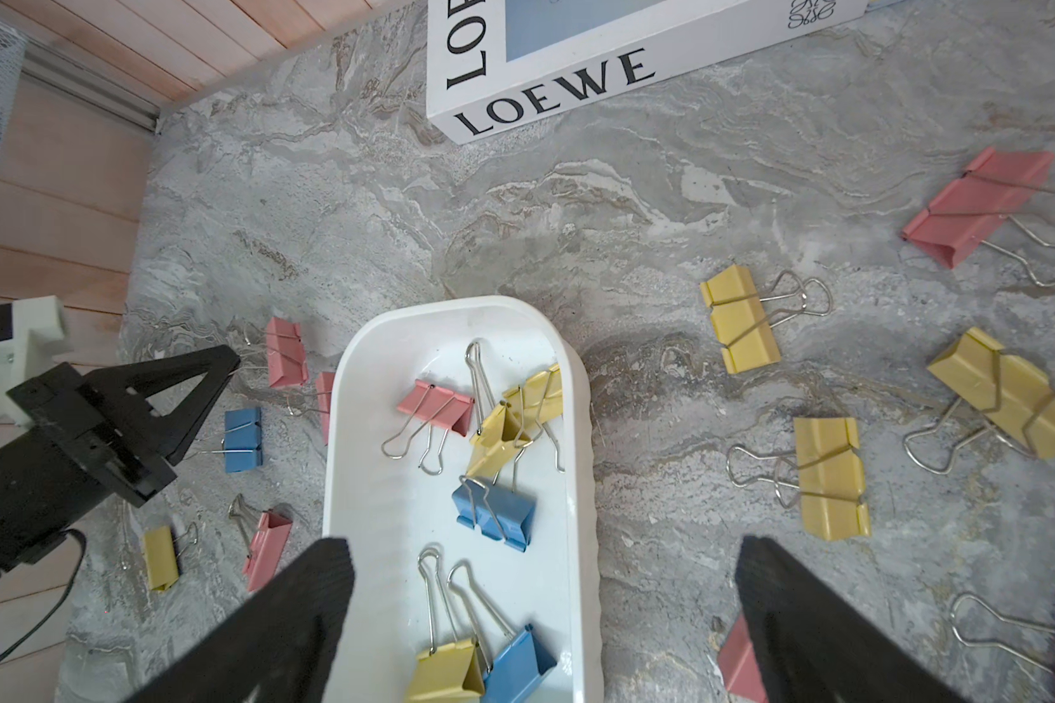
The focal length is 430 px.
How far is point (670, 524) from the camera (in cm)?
23.9
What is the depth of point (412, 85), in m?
0.380
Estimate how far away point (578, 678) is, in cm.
18.4
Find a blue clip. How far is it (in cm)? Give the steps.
Location: (502, 514)
Opposite edges: (453, 494), (530, 527)
Span in pixels = sqrt((530 - 453)^2 + (527 - 494)^2) = 84 px
Real span ≈ 5.3 cm
Depth = focal length * real span / span in pixels = 430 * 5.3 / 84 = 27.1 cm
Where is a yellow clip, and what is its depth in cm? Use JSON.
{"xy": [159, 540], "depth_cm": 40.4}
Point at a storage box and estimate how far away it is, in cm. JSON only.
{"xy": [561, 25], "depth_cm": 27.3}
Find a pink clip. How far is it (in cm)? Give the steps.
Location: (286, 349)
Opposite edges: (283, 319), (289, 386)
Span in pixels = sqrt((289 - 283)^2 + (386 - 319)^2) = 67 px
Real span ≈ 5.5 cm
Depth = focal length * real span / span in pixels = 430 * 5.5 / 67 = 35.3 cm
